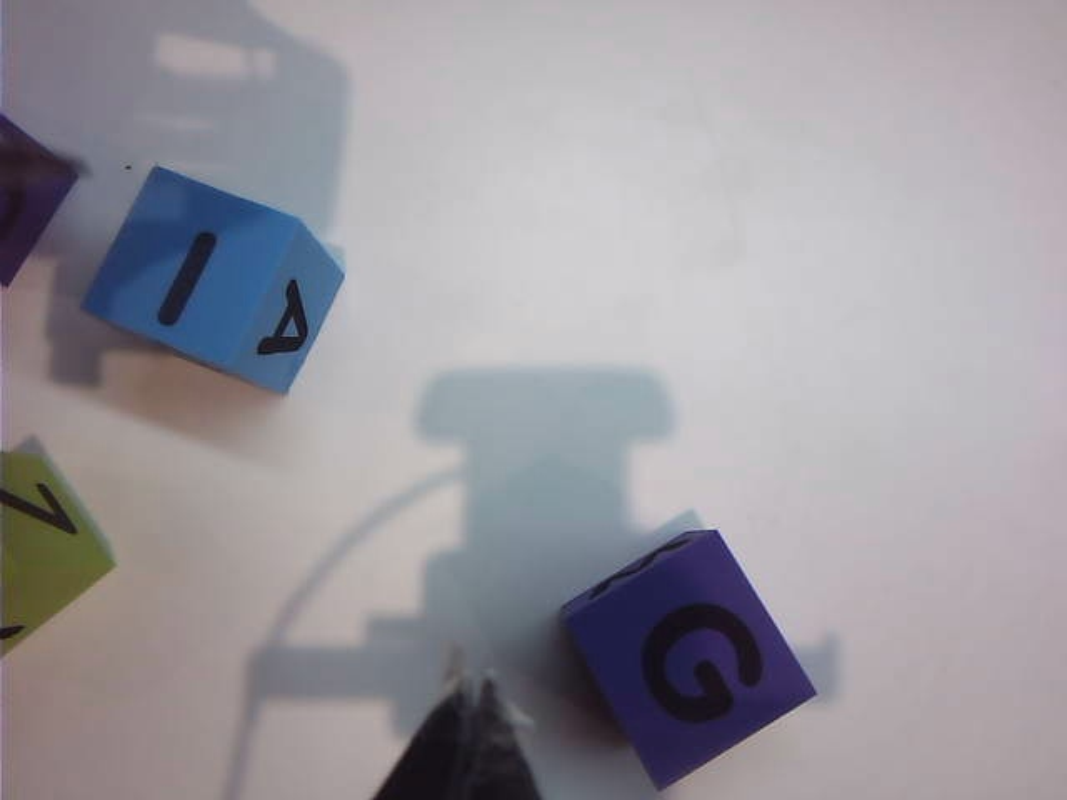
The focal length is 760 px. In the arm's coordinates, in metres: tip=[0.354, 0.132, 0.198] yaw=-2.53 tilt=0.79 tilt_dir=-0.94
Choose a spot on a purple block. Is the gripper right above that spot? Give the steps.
Purple block: at (694, 667)
Spot straight below the gripper: (527, 622)
Offset right in the image ≈ 0.048 m
Offset up in the image ≈ -0.008 m
Image right, in the arm's axes = (cos(yaw), sin(yaw)) = (cos(-2.53), sin(-2.53)) = (-0.819, -0.574)
Image up, in the arm's axes = (-sin(yaw), cos(yaw)) = (0.574, -0.819)
Move = offset right * image right + offset up * image up = 0.048 * (-0.819, -0.574) + (-0.008) * (0.574, -0.819) = (-0.044, -0.021) m
New position = tip + move = (0.354, 0.132) + (-0.044, -0.021) = (0.310, 0.111) m
Length of the move = sqrt((-0.044)^2 + (-0.021)^2) = 0.049 m
Lined up (within 0.02 m)? 0.049 >= 0.02, so no
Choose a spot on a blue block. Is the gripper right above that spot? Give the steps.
Blue block: at (209, 274)
Spot straight below the gripper: (527, 622)
Offset right in the image ≈ -0.096 m
Offset up in the image ≈ 0.102 m
Image right, in the arm's axes = (cos(yaw), sin(yaw)) = (cos(-2.53), sin(-2.53)) = (-0.819, -0.574)
Image up, in the arm's axes = (-sin(yaw), cos(yaw)) = (0.574, -0.819)
Move = offset right * image right + offset up * image up = -0.096 * (-0.819, -0.574) + 0.102 * (0.574, -0.819) = (0.137, -0.028) m
New position = tip + move = (0.354, 0.132) + (0.137, -0.028) = (0.491, 0.104) m
Length of the move = sqrt(0.137^2 + (-0.028)^2) = 0.140 m
Lined up (within 0.02 m)? 0.140 >= 0.02, so no
